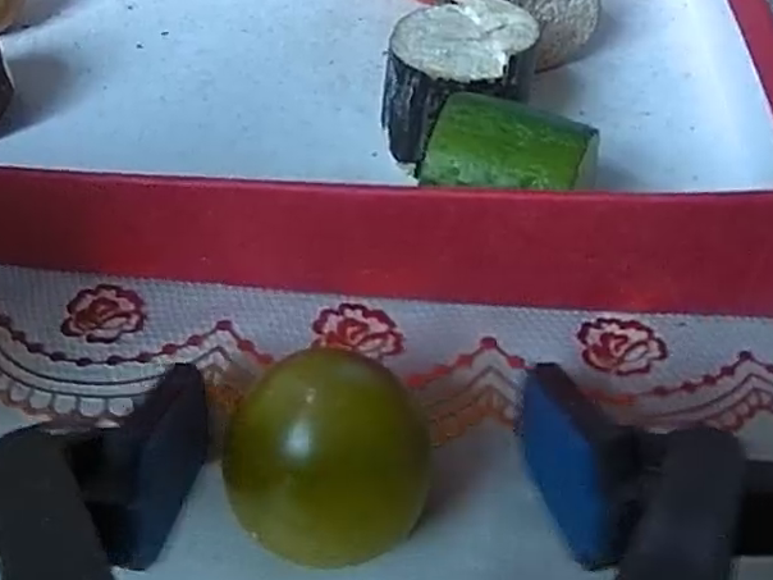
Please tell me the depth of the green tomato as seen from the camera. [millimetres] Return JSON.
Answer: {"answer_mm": 120}
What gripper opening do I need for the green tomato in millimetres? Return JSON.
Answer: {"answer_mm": 29}
